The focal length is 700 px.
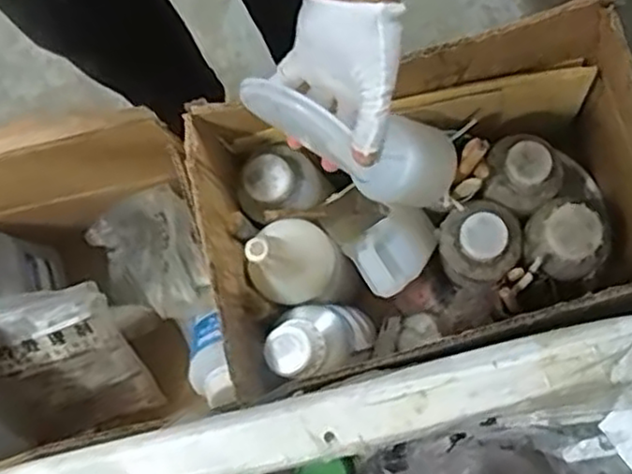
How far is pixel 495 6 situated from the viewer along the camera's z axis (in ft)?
3.671

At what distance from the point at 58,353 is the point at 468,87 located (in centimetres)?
57.6

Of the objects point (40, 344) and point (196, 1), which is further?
point (196, 1)

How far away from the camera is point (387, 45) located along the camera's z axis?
44.6 centimetres

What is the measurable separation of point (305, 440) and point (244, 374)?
15.6 centimetres

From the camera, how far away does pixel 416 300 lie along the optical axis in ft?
2.863

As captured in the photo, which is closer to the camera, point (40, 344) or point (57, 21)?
point (57, 21)

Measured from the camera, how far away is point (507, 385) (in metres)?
0.489

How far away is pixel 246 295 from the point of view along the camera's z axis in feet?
2.359

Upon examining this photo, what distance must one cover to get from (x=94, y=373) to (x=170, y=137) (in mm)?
364

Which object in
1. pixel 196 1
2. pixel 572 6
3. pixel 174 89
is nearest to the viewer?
pixel 572 6

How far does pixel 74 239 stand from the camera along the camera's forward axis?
1.024 meters

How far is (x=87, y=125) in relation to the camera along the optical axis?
719 millimetres

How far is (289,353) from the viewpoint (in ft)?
2.254

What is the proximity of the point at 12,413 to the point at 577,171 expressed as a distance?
31.23 inches

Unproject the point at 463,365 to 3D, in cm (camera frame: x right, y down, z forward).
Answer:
(10.9, 9.2, 50.0)

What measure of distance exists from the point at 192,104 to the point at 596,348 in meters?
0.430

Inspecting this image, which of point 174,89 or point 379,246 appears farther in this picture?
point 174,89

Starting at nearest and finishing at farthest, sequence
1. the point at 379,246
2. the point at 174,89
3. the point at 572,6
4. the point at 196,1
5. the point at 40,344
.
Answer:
the point at 572,6 → the point at 379,246 → the point at 40,344 → the point at 174,89 → the point at 196,1

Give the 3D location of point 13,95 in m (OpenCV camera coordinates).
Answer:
(-0.488, -0.239, 1.253)

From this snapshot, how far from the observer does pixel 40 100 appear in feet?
4.096

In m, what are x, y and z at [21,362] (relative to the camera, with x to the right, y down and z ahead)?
(-0.335, 0.143, 0.904)

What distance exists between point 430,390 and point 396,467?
14.5 cm
